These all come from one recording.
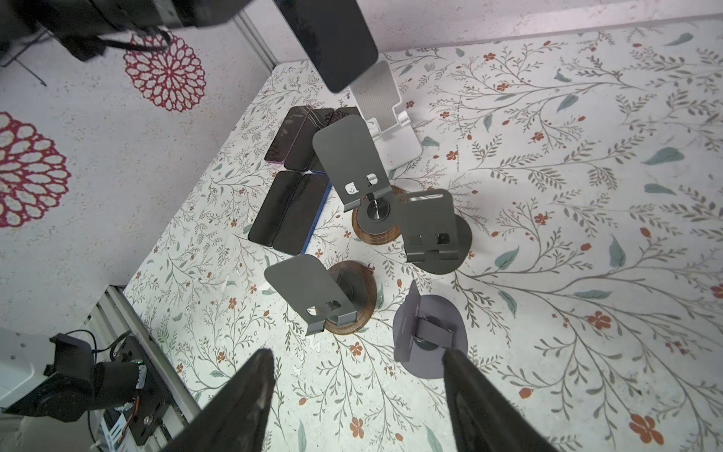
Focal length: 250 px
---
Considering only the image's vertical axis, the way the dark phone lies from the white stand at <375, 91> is down.
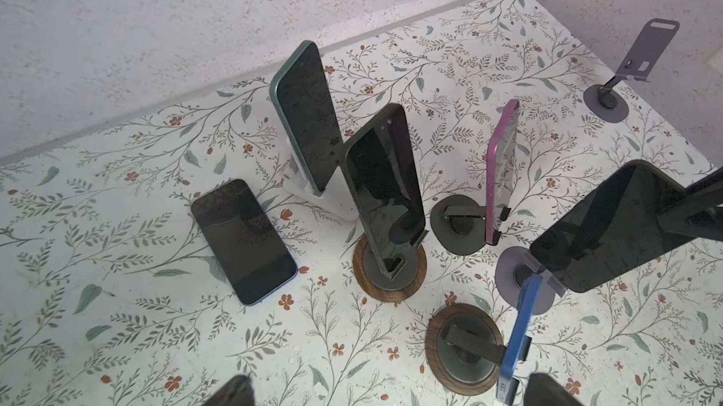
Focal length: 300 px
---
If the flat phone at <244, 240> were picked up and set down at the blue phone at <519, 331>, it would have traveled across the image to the right.
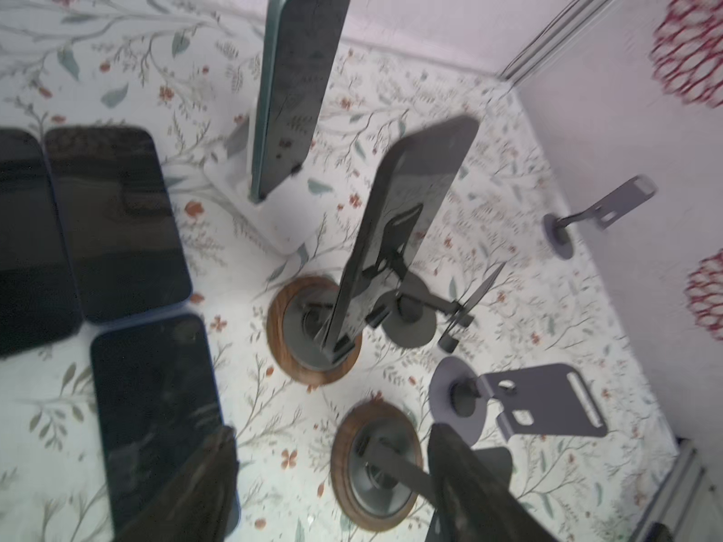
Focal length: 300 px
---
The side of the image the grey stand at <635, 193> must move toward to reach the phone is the left.
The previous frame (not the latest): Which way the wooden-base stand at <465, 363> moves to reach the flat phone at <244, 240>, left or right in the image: left.
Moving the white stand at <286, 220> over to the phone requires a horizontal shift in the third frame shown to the left.
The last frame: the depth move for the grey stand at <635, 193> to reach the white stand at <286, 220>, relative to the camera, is closer
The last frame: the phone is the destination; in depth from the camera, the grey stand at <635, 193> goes closer
